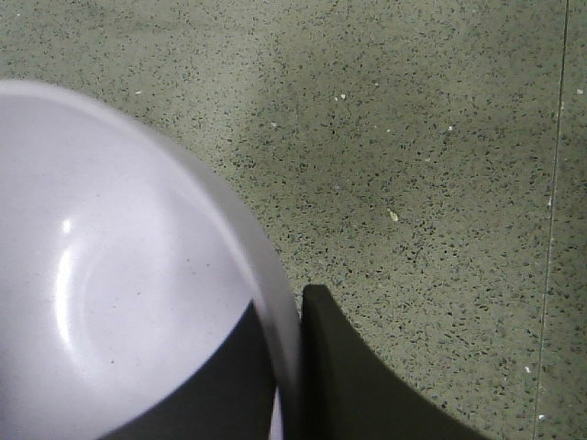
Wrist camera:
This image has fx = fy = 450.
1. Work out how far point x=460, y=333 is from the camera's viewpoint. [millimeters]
270 millimeters
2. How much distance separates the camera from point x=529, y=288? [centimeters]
27.0 centimeters
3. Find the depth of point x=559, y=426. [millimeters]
252 millimeters
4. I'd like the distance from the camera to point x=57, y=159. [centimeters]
14.1 centimeters
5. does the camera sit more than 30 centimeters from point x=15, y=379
no
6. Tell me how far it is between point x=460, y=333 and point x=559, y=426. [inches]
2.7 inches
